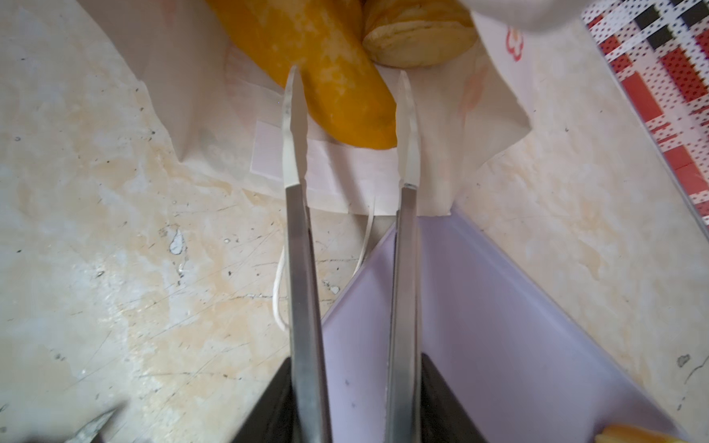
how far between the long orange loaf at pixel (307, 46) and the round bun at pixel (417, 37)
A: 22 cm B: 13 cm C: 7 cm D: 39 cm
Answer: C
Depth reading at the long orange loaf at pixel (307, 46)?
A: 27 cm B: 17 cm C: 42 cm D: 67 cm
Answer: B
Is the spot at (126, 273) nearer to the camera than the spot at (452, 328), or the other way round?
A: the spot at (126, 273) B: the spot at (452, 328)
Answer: A
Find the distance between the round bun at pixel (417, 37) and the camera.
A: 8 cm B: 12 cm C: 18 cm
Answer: C
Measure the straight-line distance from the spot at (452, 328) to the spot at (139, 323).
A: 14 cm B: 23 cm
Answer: B
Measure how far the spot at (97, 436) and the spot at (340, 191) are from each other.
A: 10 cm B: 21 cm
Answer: B
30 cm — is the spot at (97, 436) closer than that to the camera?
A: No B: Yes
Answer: B
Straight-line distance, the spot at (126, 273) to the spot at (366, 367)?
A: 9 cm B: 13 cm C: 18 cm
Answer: C
